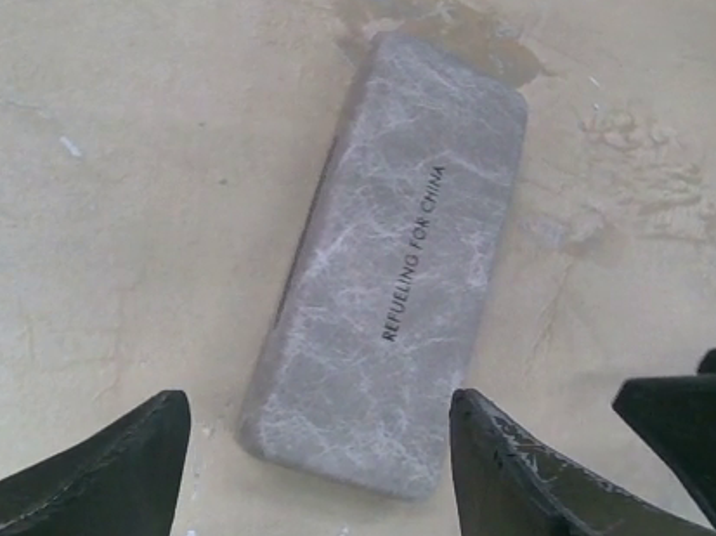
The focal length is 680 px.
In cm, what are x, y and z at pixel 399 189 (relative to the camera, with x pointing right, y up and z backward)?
(1.4, 2.7, -23.6)

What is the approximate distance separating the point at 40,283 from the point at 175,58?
0.316 feet

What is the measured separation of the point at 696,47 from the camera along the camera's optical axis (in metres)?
0.351

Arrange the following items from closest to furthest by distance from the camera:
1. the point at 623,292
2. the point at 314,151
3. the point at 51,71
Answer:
the point at 51,71 → the point at 314,151 → the point at 623,292

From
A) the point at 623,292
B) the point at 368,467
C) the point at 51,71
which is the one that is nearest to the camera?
the point at 368,467

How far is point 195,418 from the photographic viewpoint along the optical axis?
231mm

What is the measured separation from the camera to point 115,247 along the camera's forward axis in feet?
0.764

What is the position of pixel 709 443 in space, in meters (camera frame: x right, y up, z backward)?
(0.100, -0.050, -0.190)

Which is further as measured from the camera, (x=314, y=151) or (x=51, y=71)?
(x=314, y=151)

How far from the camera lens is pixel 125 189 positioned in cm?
23.8

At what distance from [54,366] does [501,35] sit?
0.232m

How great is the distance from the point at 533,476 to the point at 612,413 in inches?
8.64

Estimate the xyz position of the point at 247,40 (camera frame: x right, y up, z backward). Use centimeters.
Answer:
(-4.3, 8.8, -26.4)

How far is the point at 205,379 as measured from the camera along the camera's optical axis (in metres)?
0.235

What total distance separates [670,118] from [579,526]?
309 millimetres

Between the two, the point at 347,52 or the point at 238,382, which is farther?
the point at 347,52

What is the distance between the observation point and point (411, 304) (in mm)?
230

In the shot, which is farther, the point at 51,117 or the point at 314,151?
the point at 314,151

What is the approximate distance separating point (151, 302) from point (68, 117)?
0.233ft

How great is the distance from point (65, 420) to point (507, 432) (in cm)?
16.1

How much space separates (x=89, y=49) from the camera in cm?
24.2

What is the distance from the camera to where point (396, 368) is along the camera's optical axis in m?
0.224

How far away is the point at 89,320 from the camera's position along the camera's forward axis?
0.225 m
